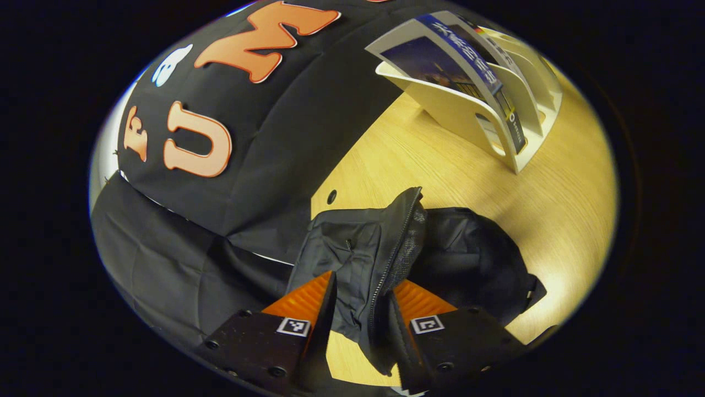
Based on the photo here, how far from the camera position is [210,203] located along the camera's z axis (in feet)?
2.22

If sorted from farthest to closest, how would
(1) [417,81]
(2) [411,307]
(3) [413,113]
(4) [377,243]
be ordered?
(3) [413,113] > (4) [377,243] > (1) [417,81] > (2) [411,307]

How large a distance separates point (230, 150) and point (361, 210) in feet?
1.78

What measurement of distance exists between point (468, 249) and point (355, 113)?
578 mm

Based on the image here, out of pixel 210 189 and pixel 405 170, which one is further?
pixel 210 189

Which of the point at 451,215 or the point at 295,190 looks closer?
the point at 451,215

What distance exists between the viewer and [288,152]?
603 millimetres

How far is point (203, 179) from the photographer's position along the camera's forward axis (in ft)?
1.88

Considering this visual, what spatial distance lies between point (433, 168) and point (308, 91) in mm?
446

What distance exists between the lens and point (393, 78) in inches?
8.83

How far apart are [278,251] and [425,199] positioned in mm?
979

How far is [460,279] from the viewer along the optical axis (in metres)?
0.17

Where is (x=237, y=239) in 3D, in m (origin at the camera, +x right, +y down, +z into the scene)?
(-0.711, 0.256, 0.903)

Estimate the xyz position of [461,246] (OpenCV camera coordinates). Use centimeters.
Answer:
(14.3, 6.5, 19.3)

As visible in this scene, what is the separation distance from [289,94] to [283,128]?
5.47 inches

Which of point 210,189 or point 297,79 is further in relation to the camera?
point 210,189

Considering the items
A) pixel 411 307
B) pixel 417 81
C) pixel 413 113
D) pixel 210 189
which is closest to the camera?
pixel 411 307

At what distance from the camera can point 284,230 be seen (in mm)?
975

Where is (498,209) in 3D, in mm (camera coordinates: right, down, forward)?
(218, 12, 197)

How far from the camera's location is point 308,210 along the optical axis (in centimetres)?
89.4

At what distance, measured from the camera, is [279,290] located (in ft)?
2.65

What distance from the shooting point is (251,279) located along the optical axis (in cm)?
77.9

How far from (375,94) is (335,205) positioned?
0.47 m
